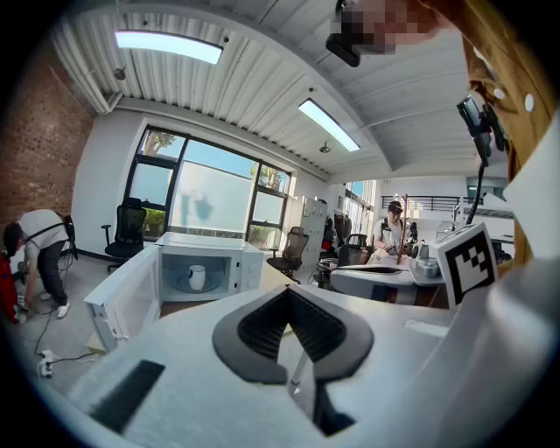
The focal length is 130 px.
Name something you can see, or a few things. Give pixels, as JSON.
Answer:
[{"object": "cup", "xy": [199, 276]}]

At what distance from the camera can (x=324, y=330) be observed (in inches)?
2.58

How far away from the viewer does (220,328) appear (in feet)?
0.173

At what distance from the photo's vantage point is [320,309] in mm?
71

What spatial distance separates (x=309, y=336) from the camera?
0.247 ft
